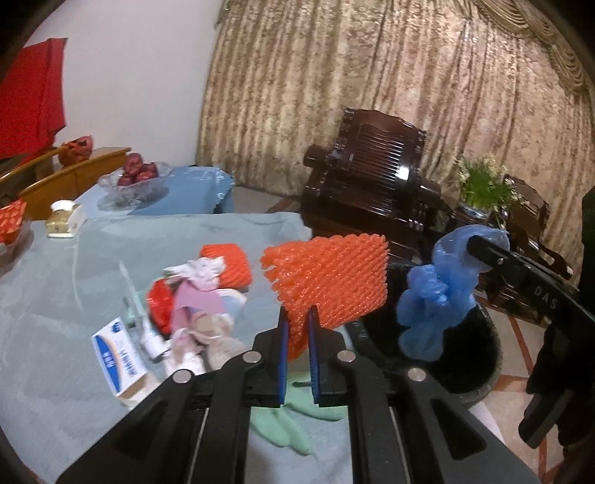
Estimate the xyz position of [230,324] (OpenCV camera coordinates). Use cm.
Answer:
(-7.8, 8.3, 24.7)

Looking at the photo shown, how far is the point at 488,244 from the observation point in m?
0.138

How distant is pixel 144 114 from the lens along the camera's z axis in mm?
1346

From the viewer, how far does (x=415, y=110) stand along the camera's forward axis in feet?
4.783

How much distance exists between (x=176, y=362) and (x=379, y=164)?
5.922 ft

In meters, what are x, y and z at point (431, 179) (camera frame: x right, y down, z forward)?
(1.118, -0.618, 1.606)

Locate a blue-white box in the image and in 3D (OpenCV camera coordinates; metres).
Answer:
[118, 357], at (-0.198, 0.116, 0.173)

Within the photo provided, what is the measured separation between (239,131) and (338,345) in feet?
7.824

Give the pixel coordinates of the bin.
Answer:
[472,357]

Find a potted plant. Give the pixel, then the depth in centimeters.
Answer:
(483, 190), 111.0 centimeters

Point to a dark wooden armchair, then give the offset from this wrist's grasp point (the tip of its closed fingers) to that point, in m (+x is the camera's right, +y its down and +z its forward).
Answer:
(372, 186), offset (0.580, -0.555, 1.535)

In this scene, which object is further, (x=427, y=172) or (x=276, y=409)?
(x=427, y=172)

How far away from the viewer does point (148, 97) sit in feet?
4.207

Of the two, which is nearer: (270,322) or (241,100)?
(270,322)

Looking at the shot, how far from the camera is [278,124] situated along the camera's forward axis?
191.3cm

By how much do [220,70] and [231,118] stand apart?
62.4 cm

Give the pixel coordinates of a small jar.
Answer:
(63, 220)

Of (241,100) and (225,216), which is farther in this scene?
(241,100)

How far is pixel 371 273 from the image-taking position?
0.146 metres

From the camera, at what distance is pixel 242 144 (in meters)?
2.077

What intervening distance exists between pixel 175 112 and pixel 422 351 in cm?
246.2

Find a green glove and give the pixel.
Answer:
[293, 424]

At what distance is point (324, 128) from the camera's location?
1807 millimetres
